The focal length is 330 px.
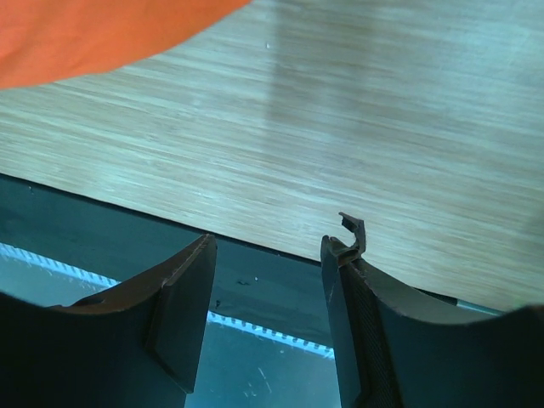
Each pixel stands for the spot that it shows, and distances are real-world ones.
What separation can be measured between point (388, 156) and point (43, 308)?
17.8cm

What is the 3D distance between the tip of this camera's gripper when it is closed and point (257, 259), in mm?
126

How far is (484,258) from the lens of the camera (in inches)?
8.34

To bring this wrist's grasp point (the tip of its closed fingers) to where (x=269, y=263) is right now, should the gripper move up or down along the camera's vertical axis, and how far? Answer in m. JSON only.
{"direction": "down", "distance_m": 0.031}

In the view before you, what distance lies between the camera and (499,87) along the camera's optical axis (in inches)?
5.95

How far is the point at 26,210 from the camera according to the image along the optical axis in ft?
1.043

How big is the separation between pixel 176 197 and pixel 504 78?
0.214 m

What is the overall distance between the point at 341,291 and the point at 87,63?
0.636 ft

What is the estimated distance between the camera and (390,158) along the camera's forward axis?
0.187 meters

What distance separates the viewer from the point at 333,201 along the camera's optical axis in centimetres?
21.7

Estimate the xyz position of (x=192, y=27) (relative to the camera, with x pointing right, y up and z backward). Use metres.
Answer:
(-0.041, 0.090, -0.168)

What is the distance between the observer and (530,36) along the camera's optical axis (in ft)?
0.448

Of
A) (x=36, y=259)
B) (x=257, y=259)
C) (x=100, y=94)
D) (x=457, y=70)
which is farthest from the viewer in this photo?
(x=36, y=259)

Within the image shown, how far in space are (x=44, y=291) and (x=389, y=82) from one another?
0.464 metres

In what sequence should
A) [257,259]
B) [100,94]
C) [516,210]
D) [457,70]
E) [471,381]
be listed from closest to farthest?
1. [471,381]
2. [457,70]
3. [516,210]
4. [100,94]
5. [257,259]

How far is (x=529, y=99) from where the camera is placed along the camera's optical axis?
151 mm

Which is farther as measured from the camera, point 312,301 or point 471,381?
point 312,301

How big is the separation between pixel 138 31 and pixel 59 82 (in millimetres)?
82

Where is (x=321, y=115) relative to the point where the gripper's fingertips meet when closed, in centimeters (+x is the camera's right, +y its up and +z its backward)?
(2.9, 6.7, -3.3)

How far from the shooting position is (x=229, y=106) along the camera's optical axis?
195mm

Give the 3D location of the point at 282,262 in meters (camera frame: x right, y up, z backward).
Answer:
(0.007, -0.047, -0.265)

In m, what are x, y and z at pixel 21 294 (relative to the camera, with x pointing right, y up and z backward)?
(-0.341, -0.123, -0.446)

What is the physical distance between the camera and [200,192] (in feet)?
0.802

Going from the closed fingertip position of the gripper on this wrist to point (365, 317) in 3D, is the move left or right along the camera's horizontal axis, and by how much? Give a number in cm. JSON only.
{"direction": "right", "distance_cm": 2.6}
